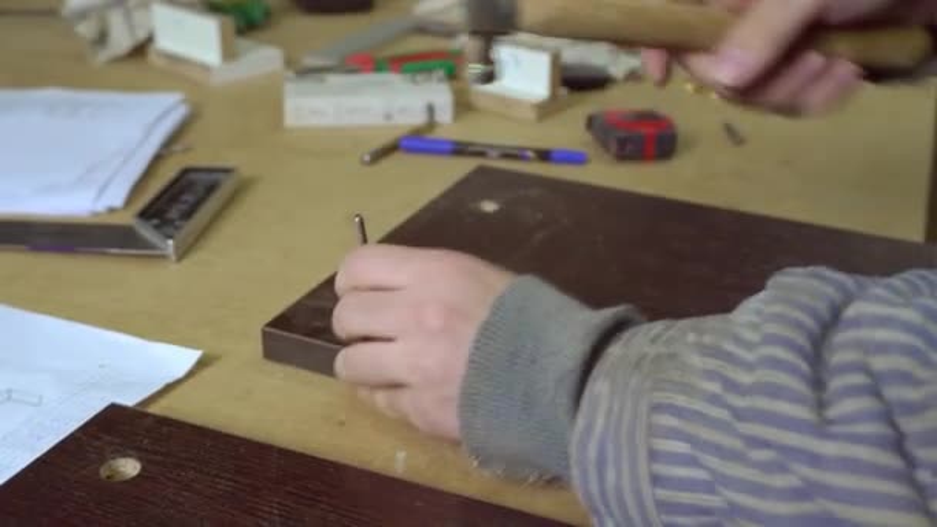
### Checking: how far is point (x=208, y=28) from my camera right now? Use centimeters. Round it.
~141 centimeters.

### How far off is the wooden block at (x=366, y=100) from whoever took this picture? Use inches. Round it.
~51 inches.

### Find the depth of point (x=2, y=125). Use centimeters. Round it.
~129 centimeters.

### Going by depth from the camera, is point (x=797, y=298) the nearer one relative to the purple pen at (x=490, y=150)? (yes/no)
Yes.

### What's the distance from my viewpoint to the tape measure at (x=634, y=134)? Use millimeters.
~1240 millimeters.

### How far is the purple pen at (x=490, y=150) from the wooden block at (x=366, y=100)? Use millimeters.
~115 millimeters.

